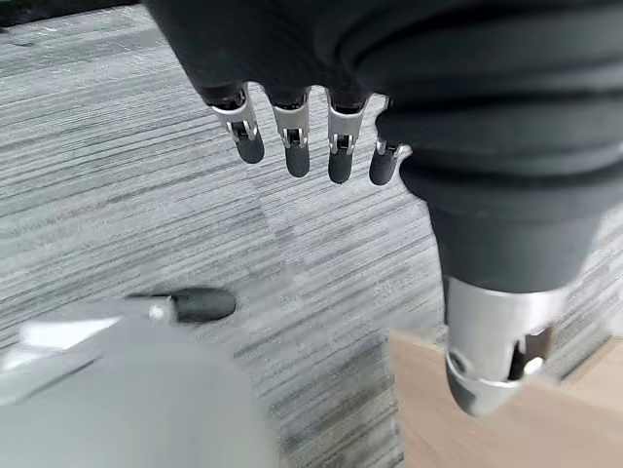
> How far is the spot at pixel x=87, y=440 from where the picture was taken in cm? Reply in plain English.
Seen from the camera, the spot at pixel x=87, y=440 lies at a depth of 15.8 centimeters.
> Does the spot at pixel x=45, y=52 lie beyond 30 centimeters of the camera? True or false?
true
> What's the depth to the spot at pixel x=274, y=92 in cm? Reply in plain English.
The spot at pixel x=274, y=92 lies at roughly 11.5 centimeters from the camera.
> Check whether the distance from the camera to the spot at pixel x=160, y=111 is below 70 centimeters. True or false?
true
